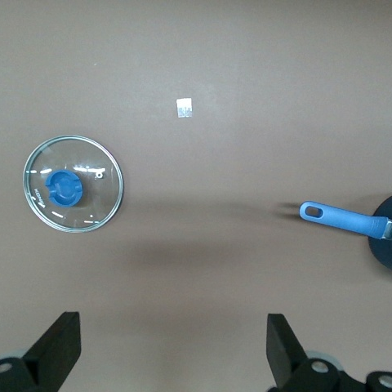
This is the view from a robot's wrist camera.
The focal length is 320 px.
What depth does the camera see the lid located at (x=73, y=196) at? 51.4 centimeters
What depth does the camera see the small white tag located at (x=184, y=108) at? 54.2 centimeters
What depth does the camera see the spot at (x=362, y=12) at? 52.5 centimeters
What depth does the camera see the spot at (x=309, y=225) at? 58.5 centimeters
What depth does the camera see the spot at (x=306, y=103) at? 54.7 centimeters
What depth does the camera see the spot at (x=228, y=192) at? 57.0 centimeters
